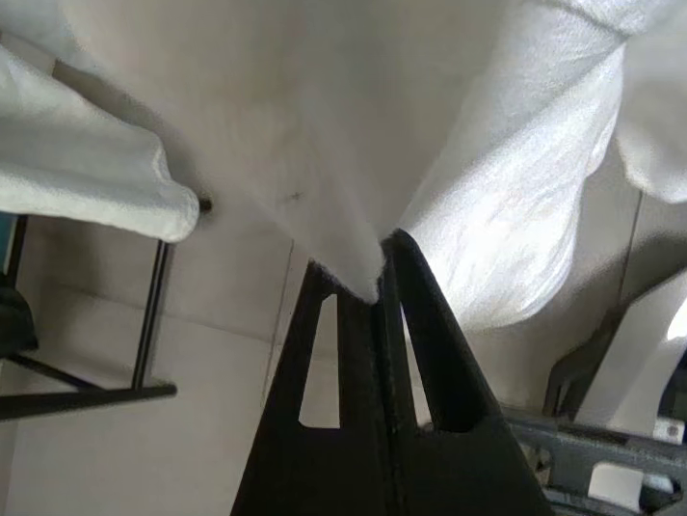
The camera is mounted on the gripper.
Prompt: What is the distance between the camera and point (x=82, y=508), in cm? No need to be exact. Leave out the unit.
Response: 132

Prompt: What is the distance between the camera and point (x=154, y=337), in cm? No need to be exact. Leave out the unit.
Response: 123

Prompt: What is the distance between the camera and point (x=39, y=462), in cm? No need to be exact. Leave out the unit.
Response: 134

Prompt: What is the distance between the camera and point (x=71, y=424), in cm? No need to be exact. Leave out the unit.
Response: 130

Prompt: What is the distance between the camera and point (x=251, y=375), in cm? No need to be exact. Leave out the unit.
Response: 120

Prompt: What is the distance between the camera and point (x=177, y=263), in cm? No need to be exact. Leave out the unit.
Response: 124

